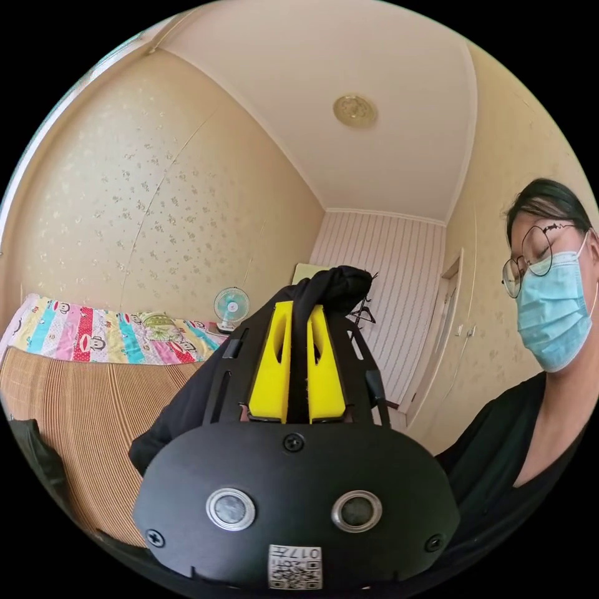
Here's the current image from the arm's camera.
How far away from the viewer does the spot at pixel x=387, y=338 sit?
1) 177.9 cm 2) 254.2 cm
2
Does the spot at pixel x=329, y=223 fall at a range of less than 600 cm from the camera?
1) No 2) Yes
2
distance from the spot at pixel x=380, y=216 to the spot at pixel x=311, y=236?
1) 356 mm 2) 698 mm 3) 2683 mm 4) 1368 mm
4
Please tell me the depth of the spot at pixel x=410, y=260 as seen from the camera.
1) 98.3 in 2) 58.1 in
1
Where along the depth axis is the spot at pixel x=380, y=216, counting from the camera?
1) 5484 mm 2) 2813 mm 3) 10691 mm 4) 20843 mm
2
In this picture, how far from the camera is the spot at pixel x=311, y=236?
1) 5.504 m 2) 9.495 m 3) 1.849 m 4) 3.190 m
4
